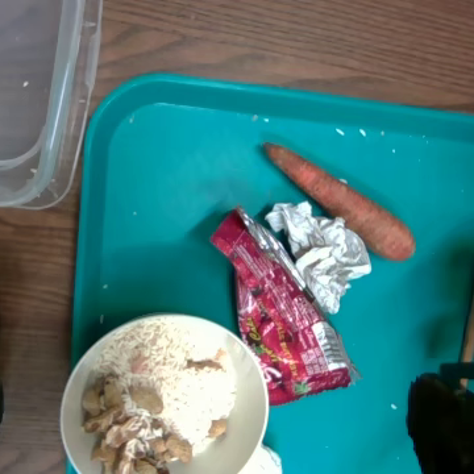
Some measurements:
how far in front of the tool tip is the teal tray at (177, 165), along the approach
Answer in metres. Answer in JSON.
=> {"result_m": 0.200}
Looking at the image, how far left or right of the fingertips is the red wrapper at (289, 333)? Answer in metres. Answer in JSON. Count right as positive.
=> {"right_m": 0.052}
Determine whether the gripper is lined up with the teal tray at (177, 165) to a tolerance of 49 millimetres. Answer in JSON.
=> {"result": true}
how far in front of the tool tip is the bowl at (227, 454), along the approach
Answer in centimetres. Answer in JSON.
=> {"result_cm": 10.8}
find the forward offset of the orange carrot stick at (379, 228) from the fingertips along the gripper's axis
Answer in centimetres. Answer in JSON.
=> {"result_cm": 18.3}
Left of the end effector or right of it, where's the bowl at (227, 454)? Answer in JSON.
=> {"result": "right"}
